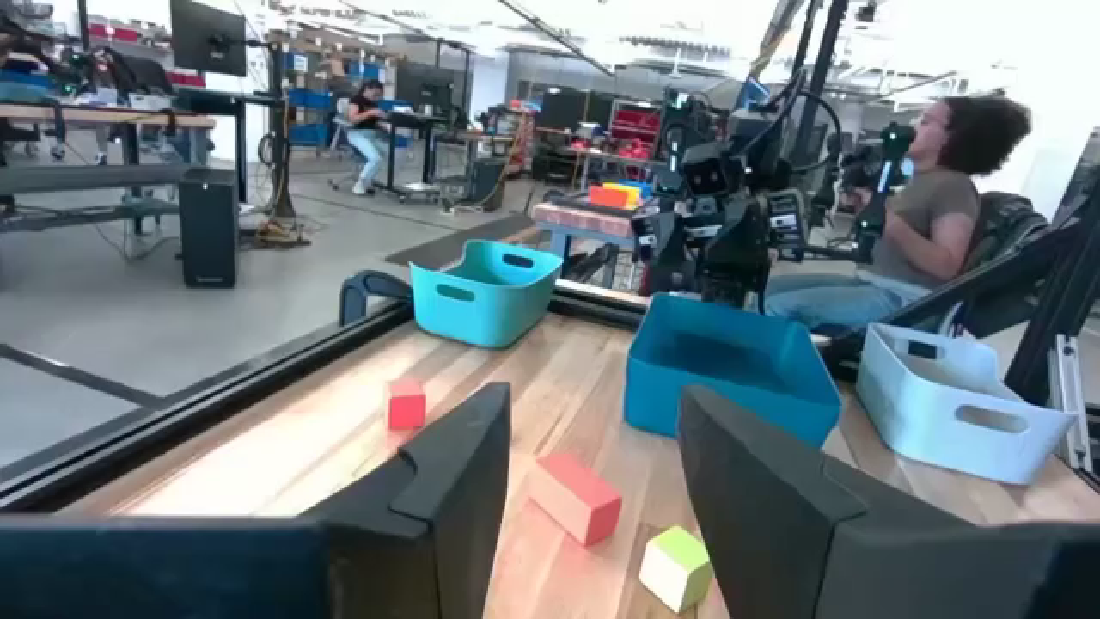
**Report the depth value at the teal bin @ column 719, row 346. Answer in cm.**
Around 70.1 centimetres.

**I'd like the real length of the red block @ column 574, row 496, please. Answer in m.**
Somewhere around 0.065 metres.

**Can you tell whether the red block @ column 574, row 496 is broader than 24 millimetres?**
yes

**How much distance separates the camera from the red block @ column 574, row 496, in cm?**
Its depth is about 35.1 centimetres.

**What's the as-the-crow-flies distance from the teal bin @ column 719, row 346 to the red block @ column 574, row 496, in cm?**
Somewhere around 40.7 centimetres.

